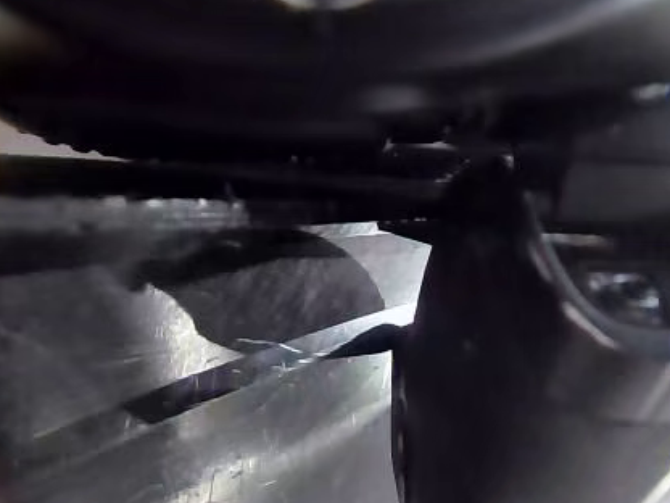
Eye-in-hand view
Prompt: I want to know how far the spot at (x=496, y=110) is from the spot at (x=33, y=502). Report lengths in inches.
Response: 3.8 inches

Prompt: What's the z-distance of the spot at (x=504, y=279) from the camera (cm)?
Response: 6.3 centimeters

